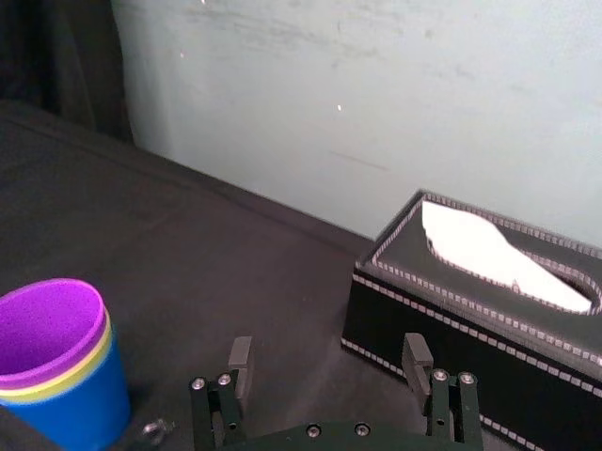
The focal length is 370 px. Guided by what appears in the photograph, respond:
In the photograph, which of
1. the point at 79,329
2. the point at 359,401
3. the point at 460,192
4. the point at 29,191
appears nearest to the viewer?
the point at 79,329

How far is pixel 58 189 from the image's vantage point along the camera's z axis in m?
0.484

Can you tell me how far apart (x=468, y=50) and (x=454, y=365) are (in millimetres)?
435

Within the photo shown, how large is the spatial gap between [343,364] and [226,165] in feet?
2.289

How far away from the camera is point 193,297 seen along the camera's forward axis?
347 mm

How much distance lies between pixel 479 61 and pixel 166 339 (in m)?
0.510

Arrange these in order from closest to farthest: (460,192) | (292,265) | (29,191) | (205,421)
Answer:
(205,421), (292,265), (29,191), (460,192)

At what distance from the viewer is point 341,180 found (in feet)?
2.386

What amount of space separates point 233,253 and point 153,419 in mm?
181

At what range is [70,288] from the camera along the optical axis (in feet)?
0.706

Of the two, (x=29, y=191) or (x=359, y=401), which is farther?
(x=29, y=191)

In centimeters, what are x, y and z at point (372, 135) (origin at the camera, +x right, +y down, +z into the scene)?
(11.8, -16.6, 64.0)

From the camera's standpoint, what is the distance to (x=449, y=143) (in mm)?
572

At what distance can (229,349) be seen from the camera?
30.5cm

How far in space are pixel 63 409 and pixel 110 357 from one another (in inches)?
1.24

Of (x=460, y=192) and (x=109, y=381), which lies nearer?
(x=109, y=381)

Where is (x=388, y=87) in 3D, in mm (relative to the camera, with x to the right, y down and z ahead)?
(132, -227, 583)

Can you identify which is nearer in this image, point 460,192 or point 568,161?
point 568,161

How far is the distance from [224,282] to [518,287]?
0.252 m

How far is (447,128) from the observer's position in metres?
0.563

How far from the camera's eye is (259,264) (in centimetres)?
38.5

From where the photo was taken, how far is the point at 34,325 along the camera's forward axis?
0.216m

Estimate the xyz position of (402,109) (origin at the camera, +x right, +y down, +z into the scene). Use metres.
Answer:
(0.155, -0.194, 0.588)
